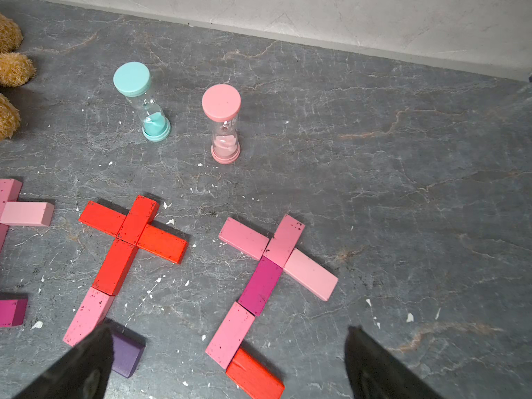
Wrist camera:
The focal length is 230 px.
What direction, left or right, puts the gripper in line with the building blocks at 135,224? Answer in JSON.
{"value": "left"}
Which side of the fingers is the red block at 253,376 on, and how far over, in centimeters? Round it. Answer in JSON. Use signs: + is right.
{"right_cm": 2}
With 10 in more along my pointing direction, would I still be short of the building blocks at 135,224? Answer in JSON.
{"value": false}
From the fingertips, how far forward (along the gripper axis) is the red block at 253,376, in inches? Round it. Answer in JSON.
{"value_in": 3}
